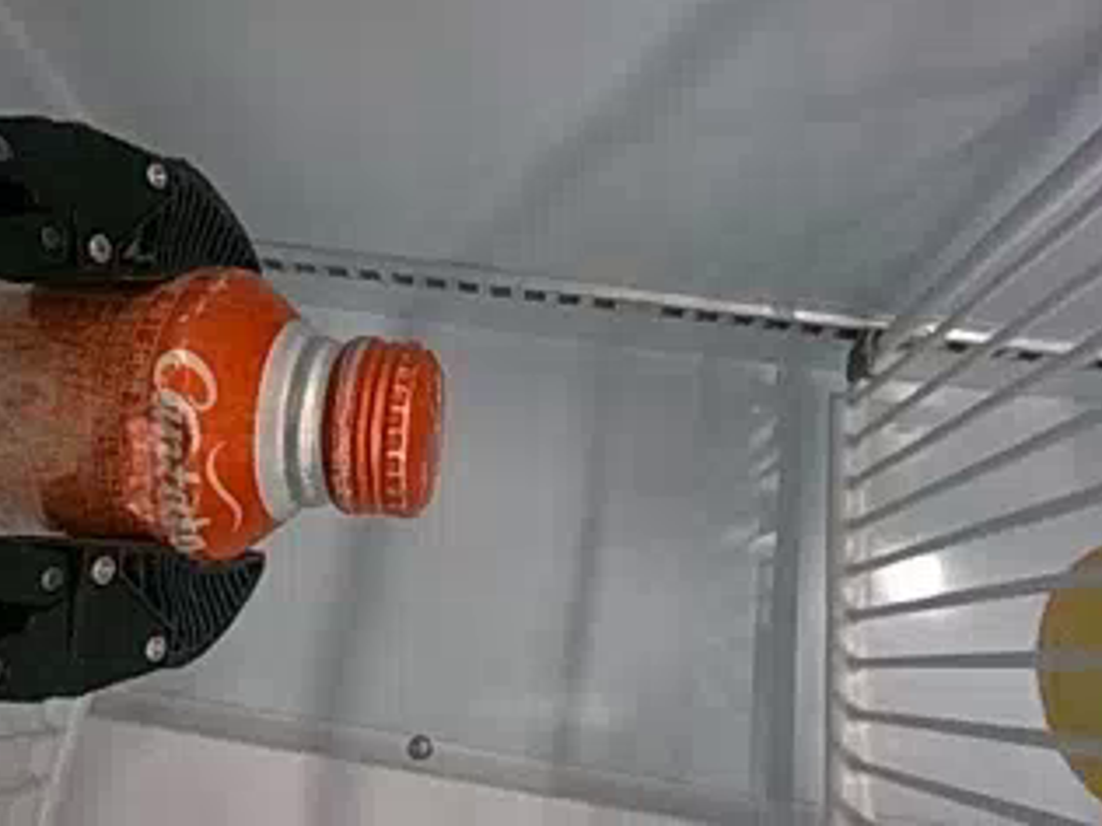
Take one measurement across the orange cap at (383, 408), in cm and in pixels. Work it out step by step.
True span ≈ 3.7 cm
Edge pixels: (376, 511), (389, 340)
Apparent span = √((389 - 376)² + (511 - 340)²) = 171 px
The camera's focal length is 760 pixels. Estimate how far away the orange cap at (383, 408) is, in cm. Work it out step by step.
Depth = focal length · true span / apparent span = 760 · 3.7 / 171 = 16.4 cm
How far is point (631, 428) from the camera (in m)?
0.33
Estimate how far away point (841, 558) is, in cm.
28.7
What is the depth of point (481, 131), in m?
0.23
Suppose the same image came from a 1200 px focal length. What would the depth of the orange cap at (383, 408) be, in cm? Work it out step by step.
Depth = focal length · true span / apparent span = 1200 · 3.7 / 171 = 26.0 cm
